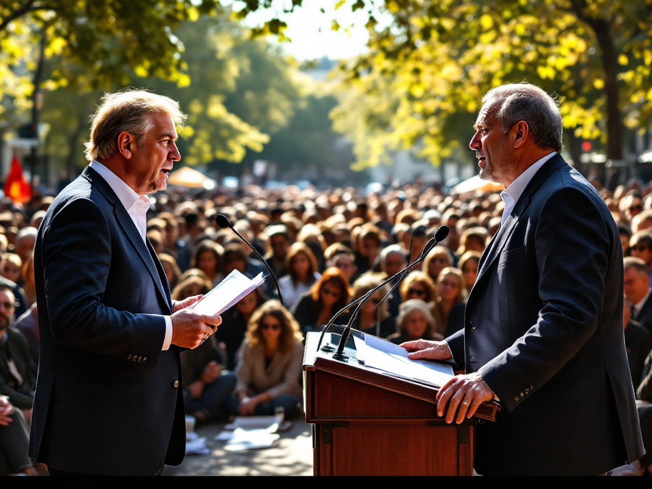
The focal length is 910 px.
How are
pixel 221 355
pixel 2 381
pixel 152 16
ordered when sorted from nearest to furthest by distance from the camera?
pixel 2 381, pixel 221 355, pixel 152 16

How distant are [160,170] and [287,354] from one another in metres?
6.33

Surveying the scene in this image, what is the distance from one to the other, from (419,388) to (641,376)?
5156mm

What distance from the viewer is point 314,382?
113 inches

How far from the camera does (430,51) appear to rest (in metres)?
14.2

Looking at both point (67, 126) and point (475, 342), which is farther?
point (67, 126)

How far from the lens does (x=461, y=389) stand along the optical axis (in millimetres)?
2815

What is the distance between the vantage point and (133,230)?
10.8 feet

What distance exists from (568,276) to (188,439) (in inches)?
257

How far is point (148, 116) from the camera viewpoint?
331 centimetres

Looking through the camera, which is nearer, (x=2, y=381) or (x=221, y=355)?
(x=2, y=381)

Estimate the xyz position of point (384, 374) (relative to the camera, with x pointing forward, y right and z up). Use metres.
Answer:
(2.83, 0.18, -0.40)

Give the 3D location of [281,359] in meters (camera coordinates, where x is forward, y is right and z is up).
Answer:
(9.62, -0.47, -1.21)

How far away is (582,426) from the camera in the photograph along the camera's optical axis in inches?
122

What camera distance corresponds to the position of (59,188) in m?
35.9

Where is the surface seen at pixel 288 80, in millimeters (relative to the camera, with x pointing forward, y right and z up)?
(63796, -2611, 11480)

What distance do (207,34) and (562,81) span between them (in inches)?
903

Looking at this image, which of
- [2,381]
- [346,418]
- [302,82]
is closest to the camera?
[346,418]

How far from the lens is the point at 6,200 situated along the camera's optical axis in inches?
796

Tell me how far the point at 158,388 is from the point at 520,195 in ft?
4.85

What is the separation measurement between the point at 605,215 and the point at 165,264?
7983 mm

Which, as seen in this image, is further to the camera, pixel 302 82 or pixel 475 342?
pixel 302 82

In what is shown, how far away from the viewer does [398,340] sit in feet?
29.3
